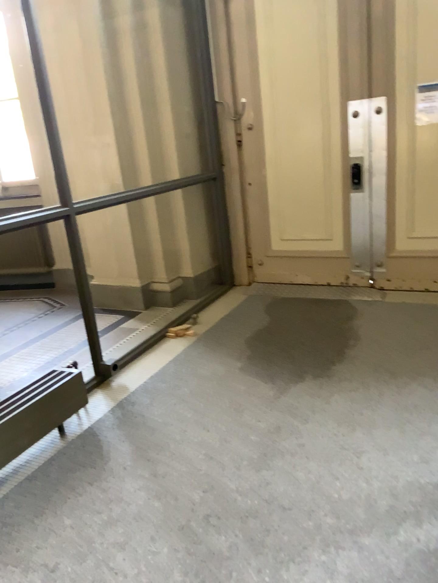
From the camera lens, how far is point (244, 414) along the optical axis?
265cm

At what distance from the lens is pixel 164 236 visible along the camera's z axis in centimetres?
456

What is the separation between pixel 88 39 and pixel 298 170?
2.08m

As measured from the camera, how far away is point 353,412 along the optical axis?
255cm

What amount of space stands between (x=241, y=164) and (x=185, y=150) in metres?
0.55

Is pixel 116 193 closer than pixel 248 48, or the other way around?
pixel 116 193

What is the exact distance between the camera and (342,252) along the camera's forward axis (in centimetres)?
440

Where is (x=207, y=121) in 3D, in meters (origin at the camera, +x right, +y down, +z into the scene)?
(-0.12, -1.59, 4.55)

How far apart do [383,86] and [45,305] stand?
3.69m

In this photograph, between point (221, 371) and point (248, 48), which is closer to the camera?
point (221, 371)

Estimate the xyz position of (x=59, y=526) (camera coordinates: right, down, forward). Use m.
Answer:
(-0.66, 0.97, 1.98)

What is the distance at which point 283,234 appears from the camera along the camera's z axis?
15.1 feet

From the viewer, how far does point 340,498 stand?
197cm

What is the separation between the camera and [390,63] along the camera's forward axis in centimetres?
374

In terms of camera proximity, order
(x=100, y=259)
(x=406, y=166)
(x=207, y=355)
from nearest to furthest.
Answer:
(x=207, y=355) < (x=406, y=166) < (x=100, y=259)

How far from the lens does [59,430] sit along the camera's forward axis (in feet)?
8.65

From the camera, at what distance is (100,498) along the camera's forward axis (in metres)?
2.11

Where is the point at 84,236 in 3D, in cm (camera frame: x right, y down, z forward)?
(-129, -51, 463)

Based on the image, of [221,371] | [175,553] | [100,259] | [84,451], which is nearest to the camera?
[175,553]

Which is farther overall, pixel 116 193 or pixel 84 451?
pixel 116 193

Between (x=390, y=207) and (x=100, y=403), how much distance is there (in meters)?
2.78

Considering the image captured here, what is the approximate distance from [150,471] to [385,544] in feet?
3.47

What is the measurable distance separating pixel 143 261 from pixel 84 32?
1.97 metres
